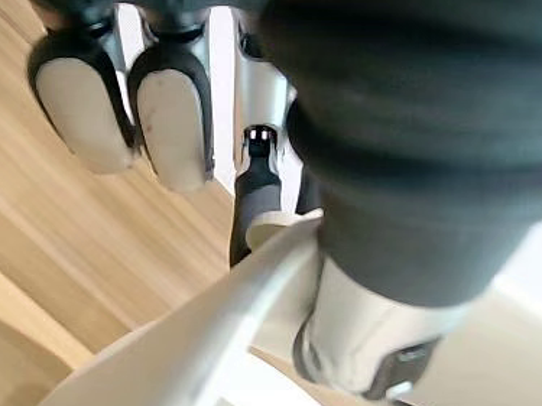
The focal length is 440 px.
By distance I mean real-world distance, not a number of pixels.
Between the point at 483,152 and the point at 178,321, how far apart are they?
0.196 feet

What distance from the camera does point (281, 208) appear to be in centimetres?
12.3

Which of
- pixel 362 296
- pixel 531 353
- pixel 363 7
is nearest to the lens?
pixel 363 7

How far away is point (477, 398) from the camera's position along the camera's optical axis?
0.118 m

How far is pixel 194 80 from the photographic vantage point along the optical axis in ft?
0.297

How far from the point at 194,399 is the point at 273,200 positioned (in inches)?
2.50

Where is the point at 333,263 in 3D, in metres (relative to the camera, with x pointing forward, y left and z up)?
(0.073, -0.010, -0.010)

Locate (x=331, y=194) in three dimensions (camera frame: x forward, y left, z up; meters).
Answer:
(0.066, -0.009, 0.001)

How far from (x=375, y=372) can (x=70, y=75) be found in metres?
0.081

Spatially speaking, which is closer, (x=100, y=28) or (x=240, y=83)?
(x=100, y=28)

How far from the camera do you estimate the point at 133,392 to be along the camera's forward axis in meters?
0.073

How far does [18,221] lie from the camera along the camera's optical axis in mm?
133

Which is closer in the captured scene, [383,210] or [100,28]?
[383,210]

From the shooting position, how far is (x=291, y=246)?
0.261ft

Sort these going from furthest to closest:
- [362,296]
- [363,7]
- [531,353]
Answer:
[531,353], [362,296], [363,7]

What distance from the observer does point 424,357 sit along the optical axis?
0.081 m

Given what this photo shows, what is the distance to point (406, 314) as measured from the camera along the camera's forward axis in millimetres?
71

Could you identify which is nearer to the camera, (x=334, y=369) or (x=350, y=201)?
(x=350, y=201)

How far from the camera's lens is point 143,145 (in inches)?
4.01

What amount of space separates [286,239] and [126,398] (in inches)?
1.58

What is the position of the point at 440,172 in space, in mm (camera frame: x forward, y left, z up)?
(57, -21, 4)

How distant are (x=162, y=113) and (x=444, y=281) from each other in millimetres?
64

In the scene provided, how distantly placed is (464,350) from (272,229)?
0.053 meters
